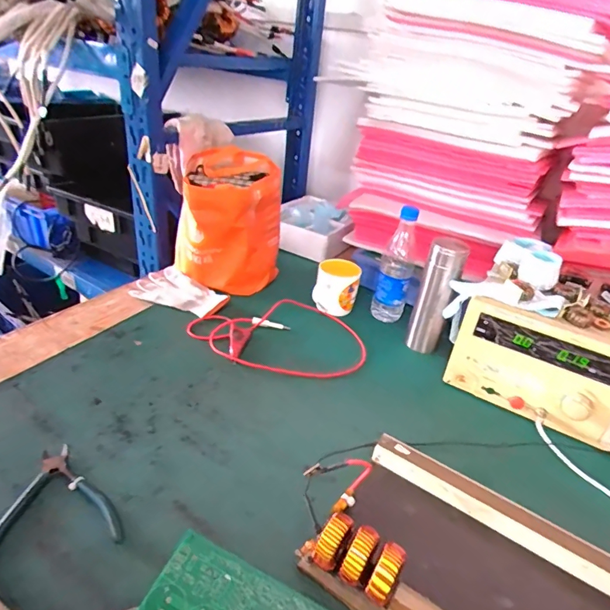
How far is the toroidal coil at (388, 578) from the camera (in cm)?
41.5
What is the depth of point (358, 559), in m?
0.417
